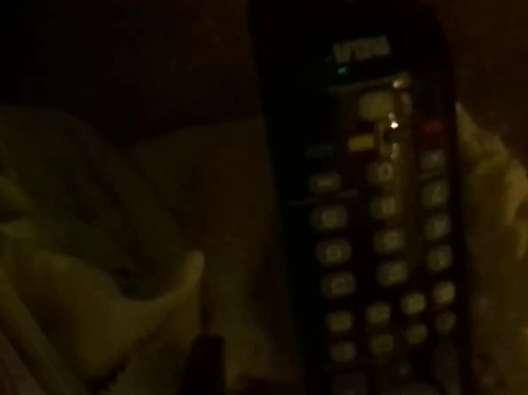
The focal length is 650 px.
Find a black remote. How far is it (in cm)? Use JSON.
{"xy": [350, 45], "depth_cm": 14.5}
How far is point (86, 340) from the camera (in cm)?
16.1
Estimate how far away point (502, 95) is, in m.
0.180
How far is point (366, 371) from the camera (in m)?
0.166
